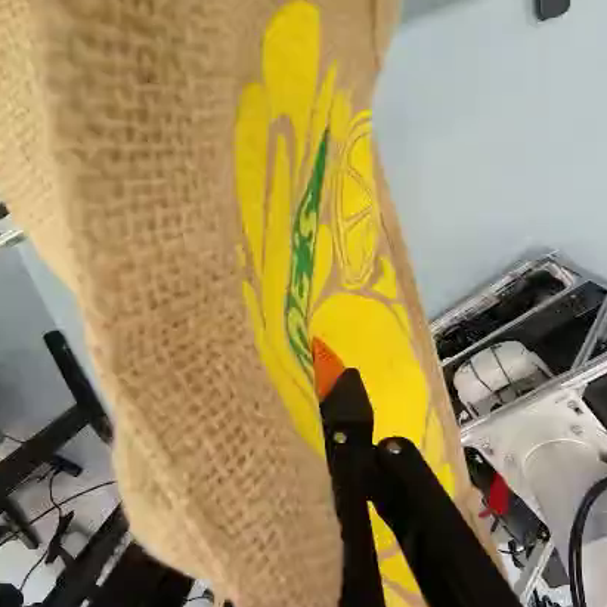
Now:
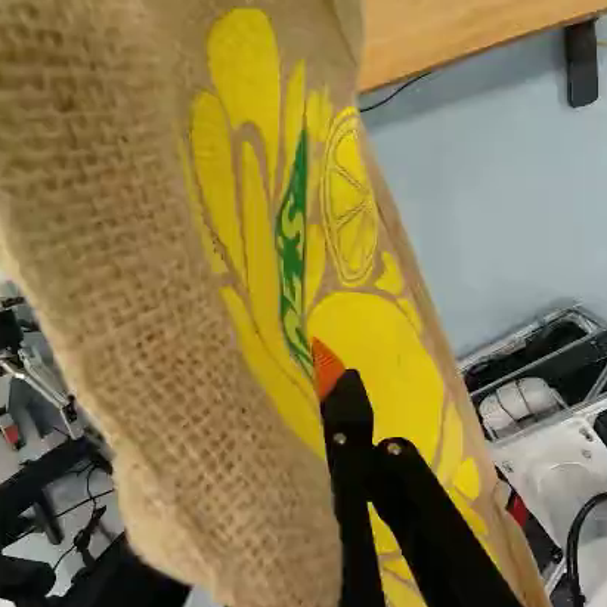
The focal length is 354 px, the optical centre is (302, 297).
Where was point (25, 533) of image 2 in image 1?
[0, 543]
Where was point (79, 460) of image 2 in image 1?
[36, 466]
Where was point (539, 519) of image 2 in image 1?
[526, 501]
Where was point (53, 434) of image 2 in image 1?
[7, 443]
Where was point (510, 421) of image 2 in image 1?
[487, 393]
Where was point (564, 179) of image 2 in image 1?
[534, 109]
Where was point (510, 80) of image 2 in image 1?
out of view
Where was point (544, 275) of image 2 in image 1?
[515, 222]
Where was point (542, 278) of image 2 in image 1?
[513, 225]
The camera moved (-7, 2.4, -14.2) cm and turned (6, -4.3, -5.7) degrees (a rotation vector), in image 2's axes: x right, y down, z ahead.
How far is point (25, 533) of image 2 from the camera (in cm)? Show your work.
Same point in image 1: (0, 543)
Lens distortion: too large to triangulate
Depth ~ 229.2 cm
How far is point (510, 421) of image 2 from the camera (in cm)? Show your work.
Same point in image 1: (487, 393)
Lens distortion: small
Without the rotation = (487, 393) rotated by (-6, 4.3, 5.7) degrees = (517, 460)
Parallax in y = 460 - 421 = 39 px
Pixels from centre = 460 - 297 = 163 px
Depth = (focal length * move down - pixels from centre * move ahead) / parallax = (354 * 2.4 - 163 * (-14.2)) / 39 = (849.6 - (-2314.6)) / 39 = 3164.2 / 39 = 81.1 cm
